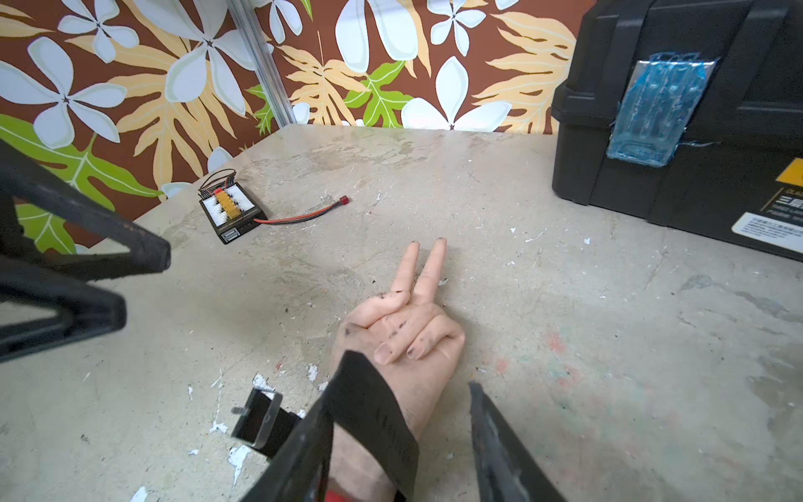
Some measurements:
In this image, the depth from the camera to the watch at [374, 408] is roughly 11 cm.
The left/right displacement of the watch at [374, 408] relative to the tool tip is 1 cm to the left.
